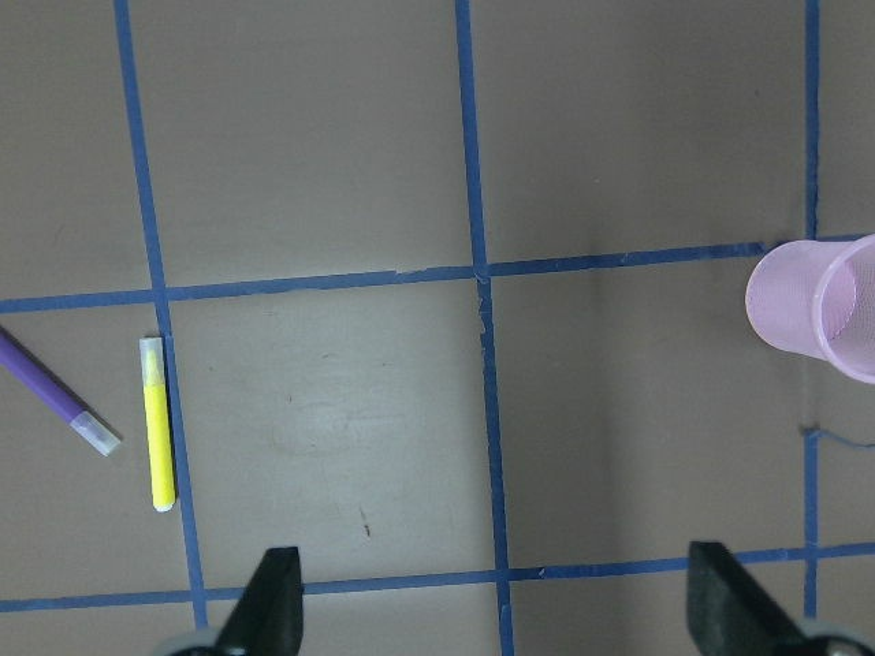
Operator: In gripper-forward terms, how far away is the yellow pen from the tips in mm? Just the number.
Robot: 310
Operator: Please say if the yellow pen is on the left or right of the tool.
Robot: left
